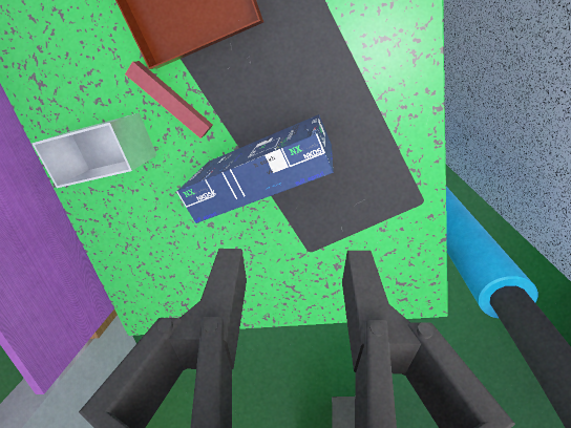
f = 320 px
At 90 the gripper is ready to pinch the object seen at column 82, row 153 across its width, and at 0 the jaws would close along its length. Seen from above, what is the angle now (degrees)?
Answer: 14°
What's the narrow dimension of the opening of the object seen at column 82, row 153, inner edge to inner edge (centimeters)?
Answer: 7 centimetres
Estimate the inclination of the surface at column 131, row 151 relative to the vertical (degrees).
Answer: 0°
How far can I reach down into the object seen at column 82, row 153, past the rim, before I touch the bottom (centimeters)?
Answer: 7 centimetres
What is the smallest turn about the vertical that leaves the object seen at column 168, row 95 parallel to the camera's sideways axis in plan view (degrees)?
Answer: 42°
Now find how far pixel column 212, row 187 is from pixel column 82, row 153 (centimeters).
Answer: 29 centimetres
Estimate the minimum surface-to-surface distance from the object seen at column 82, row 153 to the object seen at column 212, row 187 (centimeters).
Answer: 9 centimetres
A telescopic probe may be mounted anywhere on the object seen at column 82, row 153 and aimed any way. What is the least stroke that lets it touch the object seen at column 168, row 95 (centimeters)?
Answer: 4 centimetres
